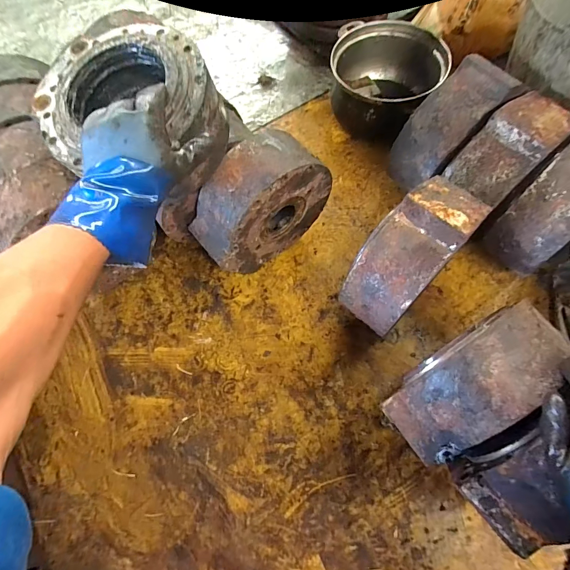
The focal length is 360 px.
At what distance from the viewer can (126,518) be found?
533mm

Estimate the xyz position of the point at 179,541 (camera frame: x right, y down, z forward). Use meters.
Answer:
(-0.154, 0.374, 0.520)

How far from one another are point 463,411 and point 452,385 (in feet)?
0.094

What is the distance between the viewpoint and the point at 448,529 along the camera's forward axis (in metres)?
0.509

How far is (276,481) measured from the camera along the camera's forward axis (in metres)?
0.545

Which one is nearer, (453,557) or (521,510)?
(521,510)

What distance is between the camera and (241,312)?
0.658 meters

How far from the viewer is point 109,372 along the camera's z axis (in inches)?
24.65

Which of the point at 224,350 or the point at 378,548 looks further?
the point at 224,350

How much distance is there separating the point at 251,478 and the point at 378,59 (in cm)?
85.5

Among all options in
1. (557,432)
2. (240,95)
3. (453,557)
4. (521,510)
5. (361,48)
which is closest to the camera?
(557,432)

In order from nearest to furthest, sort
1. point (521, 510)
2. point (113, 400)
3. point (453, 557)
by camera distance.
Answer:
point (521, 510) < point (453, 557) < point (113, 400)

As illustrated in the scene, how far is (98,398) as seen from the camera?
609mm

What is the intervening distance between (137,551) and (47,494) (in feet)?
0.569

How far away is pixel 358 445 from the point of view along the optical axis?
560mm

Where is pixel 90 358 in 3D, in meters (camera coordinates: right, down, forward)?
(-0.346, 0.131, 0.637)

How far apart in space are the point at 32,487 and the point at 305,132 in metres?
0.834

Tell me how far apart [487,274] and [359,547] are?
49.8 centimetres

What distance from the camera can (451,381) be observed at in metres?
0.404

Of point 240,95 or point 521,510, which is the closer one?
point 521,510

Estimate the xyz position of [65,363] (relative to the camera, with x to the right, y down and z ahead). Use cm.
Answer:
(-38.8, 13.9, 63.1)

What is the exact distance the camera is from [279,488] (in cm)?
54.1

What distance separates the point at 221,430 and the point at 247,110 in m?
0.690
